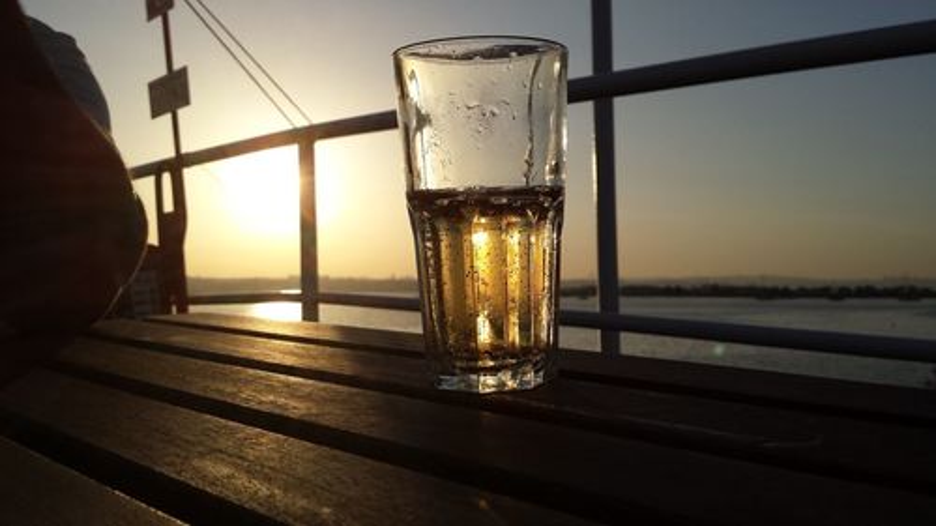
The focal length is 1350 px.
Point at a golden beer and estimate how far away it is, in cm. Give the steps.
Position in the image: (489, 281)
Edges: (483, 188), (493, 388)
Size in the image = √((493 − 483)² + (388 − 188)²) = 200 px
True size ≈ 8.9 cm
Depth = focal length × true size / size in the image = 1350 × 8.9 / 200 = 60.1 cm
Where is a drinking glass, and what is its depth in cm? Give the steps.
Position in the image: (487, 203)
Edges: (480, 38), (495, 390)
Size in the image = √((495 − 480)² + (390 − 38)²) = 352 px
True size ≈ 15.5 cm
Depth = focal length × true size / size in the image = 1350 × 15.5 / 352 = 59.4 cm
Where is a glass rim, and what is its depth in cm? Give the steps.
Position in the image: (482, 43)
Edges: (394, 51), (564, 45)
Size in the image = √((564 − 394)² + (51 − 45)²) = 170 px
True size ≈ 7.4 cm
Depth = focal length × true size / size in the image = 1350 × 7.4 / 170 = 58.8 cm
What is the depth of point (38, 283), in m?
0.693
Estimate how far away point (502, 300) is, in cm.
59.0
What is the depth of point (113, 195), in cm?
68.8
